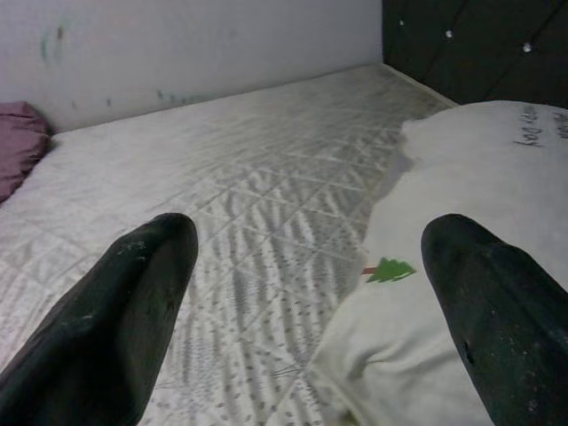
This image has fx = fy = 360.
(1) Measure how far the surface at (442, 386) and the surface at (451, 30) are from each other. Tell me briefly.
Solution: Just about 88.0 centimetres.
(2) Report the depth value at the surface at (372, 351). Tell me briefly.
Solution: The camera is 32.8 centimetres from the surface at (372, 351).
(3) From where this photo was taken, how far away is the surface at (178, 372)? Tell me briefly.
Solution: The depth is 44.8 centimetres.
(4) Who's closer to the camera, the surface at (273, 130) or the surface at (409, 325)? Tell me briefly.
Solution: The surface at (409, 325), it seems.
(5) Quick one: depth of the surface at (387, 355)? Tell me briefly.
Solution: 32.0 centimetres, roughly.
(6) From the camera's point of view, which is nearer: the surface at (451, 30) or the surface at (442, 386)? Tell me briefly.
Solution: Closer: the surface at (442, 386)
